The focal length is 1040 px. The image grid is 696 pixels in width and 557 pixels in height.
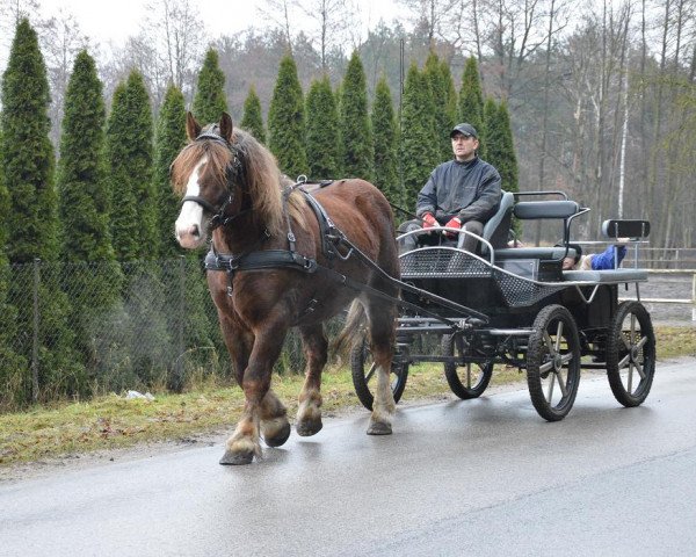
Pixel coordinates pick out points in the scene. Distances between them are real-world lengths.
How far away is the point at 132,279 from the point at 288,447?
19.0 feet

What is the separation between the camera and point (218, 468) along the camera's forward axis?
6.21m

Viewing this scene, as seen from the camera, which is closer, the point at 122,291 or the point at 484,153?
the point at 122,291

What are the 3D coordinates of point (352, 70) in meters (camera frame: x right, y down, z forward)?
(0.06, -3.24, 16.27)

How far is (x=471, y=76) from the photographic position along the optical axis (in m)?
19.2

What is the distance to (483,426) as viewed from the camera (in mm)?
7781

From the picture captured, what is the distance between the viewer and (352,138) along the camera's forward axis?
15.9 m

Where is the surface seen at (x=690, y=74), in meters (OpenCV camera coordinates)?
(12.30, -7.31, 37.47)

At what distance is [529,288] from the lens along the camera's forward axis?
27.2 ft

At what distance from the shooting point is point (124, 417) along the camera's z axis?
8320 millimetres

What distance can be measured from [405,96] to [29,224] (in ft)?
26.8

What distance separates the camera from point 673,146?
2841 centimetres

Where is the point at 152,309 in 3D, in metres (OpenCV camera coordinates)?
(-2.30, 0.36, 12.28)

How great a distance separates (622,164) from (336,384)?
38.1 metres

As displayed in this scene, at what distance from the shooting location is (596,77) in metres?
42.5

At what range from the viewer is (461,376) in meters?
10.6

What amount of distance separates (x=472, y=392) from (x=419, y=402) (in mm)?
529

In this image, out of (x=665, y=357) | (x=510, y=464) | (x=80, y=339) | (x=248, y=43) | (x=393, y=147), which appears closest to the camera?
(x=510, y=464)

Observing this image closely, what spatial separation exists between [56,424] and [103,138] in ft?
16.5

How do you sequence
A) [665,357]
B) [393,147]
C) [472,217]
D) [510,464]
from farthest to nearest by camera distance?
[393,147] → [665,357] → [472,217] → [510,464]

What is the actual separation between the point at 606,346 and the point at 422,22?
97.6 ft

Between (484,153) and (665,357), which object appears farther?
(484,153)

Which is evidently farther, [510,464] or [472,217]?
[472,217]
